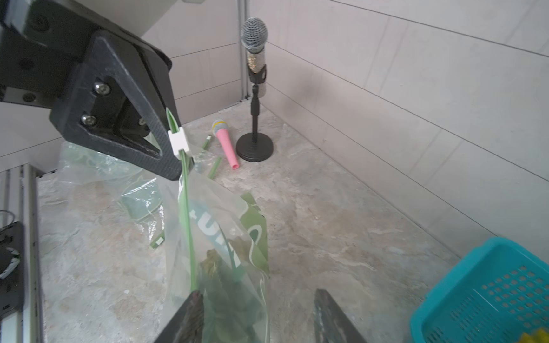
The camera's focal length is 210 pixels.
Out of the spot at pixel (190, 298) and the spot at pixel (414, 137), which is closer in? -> That's the spot at pixel (190, 298).
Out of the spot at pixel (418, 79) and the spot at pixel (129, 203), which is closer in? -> That's the spot at pixel (418, 79).
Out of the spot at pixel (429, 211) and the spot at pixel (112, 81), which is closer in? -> That's the spot at pixel (112, 81).
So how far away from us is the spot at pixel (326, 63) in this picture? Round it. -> I'd estimate 55 cm.
